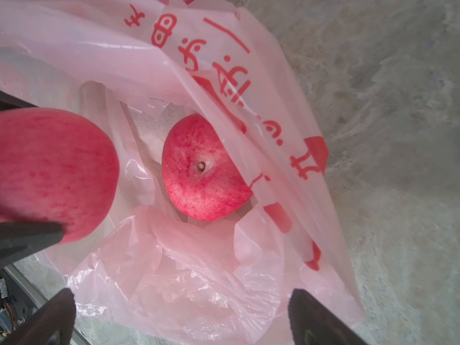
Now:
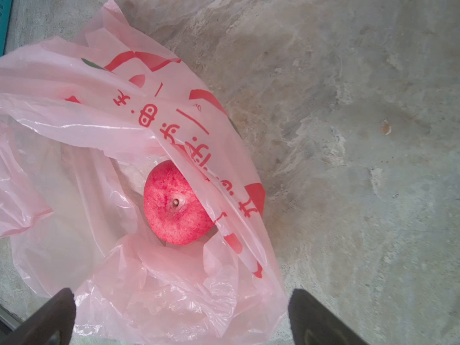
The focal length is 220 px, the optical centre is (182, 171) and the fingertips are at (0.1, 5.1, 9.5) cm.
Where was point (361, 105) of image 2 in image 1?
out of view
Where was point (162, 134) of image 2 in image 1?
[182, 55]
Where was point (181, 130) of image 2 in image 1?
[208, 47]
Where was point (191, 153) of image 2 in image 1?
[220, 83]
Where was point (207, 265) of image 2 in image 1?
[239, 250]
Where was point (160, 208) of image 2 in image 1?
[181, 172]
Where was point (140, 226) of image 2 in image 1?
[158, 199]
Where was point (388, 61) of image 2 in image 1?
out of view
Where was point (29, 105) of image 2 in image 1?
[18, 14]
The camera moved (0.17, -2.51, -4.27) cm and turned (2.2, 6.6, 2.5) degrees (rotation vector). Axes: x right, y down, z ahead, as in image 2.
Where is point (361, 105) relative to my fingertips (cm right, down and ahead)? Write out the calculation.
In image 1: out of view, so can't triangulate
Estimated depth ≈ 19.6 cm
Right of the camera ≈ 16.1 cm
Down from the camera ≈ -5.5 cm
From the fingertips = (right, down, depth) - fingertips = (16.1, -5.5, 19.6) - (0.1, 5.1, 9.5) = (16.0, -10.6, 10.1) cm
Between the fingers? no
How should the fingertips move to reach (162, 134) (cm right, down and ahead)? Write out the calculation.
In image 1: (182, 55)
Lens distortion: small
Corrected for the turn = (182, 55) rotated by (-2.2, -6.6, -2.5) degrees = (152, 65)
Parallax in y = 65 - 134 = -69 px
Pixels from centre = 65 - 171 = -106 px
Depth = (focal length × move down - pixels from centre × move ahead) / parallax = (220 × (-2.51) - (-106) × (-4.27)) / (-69) = (-552.2 - 452.62) / (-69) = -1004.82 / (-69) = 14.6 cm
Right of the camera = (x - centre x) × depth / focal length = (162 - 182) × 14.6 / 220 = -1.3 cm
Down from the camera = (y - centre y) × depth / focal length = (134 - 171) × 14.6 / 220 = -2.5 cm
From the fingertips = (right, down, depth) - fingertips = (-1.3, -2.5, 14.6) - (0.1, 5.1, 9.5) = (-1.4, -7.6, 5.1) cm
Between the fingers? no
